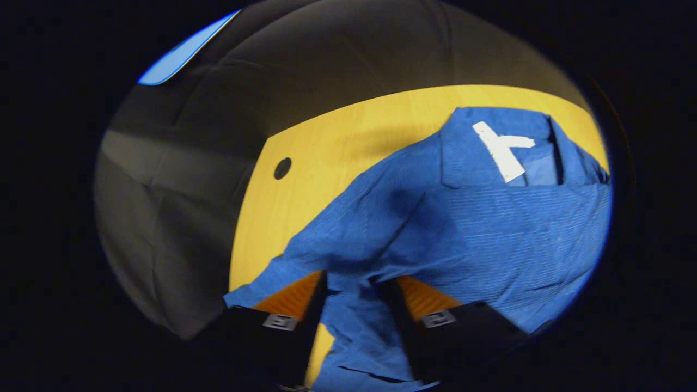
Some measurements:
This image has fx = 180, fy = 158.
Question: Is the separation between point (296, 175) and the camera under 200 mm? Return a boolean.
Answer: False

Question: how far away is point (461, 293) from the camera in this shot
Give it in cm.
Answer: 12.2 cm.

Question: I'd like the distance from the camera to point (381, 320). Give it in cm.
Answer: 14.6 cm.

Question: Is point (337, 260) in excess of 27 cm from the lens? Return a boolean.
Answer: False

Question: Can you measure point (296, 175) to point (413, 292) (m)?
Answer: 0.308 m.

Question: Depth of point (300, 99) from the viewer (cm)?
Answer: 30.6 cm.

